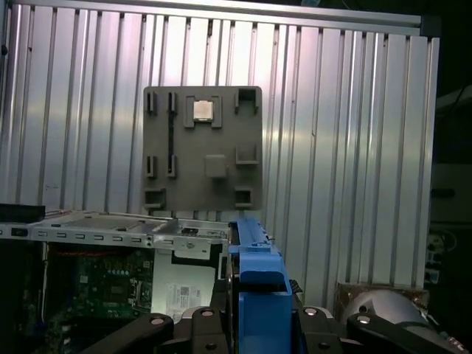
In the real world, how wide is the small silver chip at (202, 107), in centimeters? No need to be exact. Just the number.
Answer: 3
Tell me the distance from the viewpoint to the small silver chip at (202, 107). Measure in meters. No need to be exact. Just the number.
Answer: 0.50
